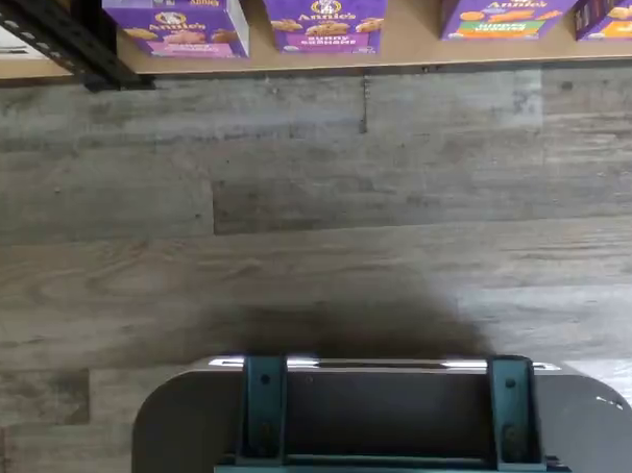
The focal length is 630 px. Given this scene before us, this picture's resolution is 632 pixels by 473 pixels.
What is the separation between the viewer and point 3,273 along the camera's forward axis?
975 millimetres

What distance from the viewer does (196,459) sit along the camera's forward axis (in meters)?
0.63

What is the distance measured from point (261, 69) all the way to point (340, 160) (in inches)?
6.96

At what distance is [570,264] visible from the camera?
93.6 centimetres

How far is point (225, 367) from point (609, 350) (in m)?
0.60

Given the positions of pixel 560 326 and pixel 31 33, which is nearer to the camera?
pixel 31 33

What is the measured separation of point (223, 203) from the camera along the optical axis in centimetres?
96.3

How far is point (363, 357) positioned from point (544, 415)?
361 millimetres

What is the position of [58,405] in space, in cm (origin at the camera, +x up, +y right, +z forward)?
(-25.8, -39.2, 96.3)

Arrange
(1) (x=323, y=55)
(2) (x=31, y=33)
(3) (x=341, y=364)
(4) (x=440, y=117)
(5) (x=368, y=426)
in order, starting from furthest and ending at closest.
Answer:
1. (4) (x=440, y=117)
2. (1) (x=323, y=55)
3. (2) (x=31, y=33)
4. (3) (x=341, y=364)
5. (5) (x=368, y=426)

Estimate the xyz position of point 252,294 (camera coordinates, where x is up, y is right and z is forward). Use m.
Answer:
(-0.088, -0.096, 0.955)

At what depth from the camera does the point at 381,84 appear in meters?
0.96

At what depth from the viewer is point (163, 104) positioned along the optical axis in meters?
0.98

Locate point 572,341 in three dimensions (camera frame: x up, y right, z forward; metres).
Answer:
(-0.155, 0.380, 0.931)

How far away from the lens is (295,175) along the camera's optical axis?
0.96 m

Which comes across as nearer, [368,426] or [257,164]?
[368,426]

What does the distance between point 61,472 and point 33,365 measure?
0.17m

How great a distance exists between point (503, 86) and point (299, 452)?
0.62m

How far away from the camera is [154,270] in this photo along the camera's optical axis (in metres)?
0.96

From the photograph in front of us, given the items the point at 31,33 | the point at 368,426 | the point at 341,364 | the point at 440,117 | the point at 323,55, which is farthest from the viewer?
the point at 440,117

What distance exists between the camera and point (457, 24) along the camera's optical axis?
81.9 centimetres

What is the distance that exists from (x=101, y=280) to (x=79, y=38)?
0.37 m

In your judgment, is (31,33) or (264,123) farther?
(264,123)
